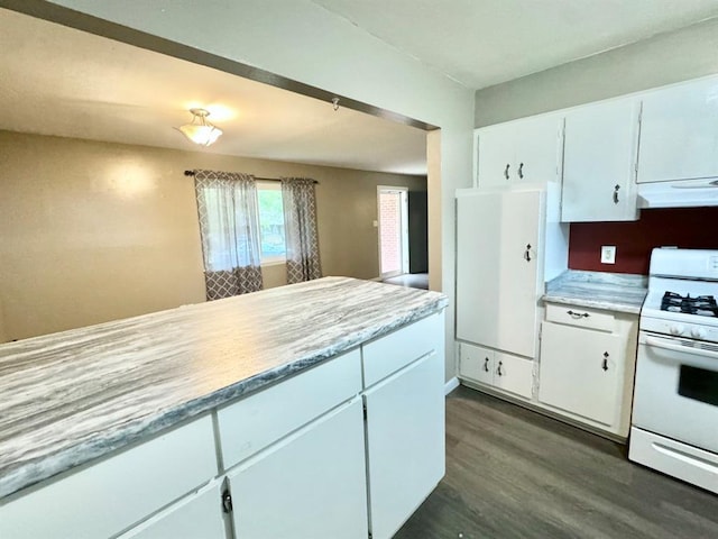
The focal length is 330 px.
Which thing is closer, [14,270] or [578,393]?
[578,393]

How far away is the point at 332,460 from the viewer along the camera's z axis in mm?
1088

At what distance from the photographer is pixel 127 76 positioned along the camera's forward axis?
6.91 ft

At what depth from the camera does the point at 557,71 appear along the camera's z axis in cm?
226

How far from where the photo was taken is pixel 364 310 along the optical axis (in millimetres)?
1374

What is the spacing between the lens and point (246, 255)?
4875mm

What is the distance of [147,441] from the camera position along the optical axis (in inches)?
27.0

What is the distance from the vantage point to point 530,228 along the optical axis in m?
2.18

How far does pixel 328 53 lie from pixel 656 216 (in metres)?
2.29

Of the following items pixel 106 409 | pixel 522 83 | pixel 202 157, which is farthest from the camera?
pixel 202 157

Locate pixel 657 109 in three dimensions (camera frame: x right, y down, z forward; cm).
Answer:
(172, -92, 188)

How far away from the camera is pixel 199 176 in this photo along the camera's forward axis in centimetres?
438

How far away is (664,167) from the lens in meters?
1.89

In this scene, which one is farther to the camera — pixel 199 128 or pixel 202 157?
pixel 202 157

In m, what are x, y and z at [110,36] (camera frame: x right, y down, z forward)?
(-0.81, -0.76, 1.07)

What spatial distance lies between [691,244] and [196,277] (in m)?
4.98

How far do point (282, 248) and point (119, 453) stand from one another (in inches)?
195

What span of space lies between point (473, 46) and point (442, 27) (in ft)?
1.06

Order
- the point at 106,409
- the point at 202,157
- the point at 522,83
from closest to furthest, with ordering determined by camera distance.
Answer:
the point at 106,409 < the point at 522,83 < the point at 202,157

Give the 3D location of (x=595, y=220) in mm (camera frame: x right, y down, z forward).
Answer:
(1564, -323, 2168)

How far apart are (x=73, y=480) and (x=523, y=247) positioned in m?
2.37

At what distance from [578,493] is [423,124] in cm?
230
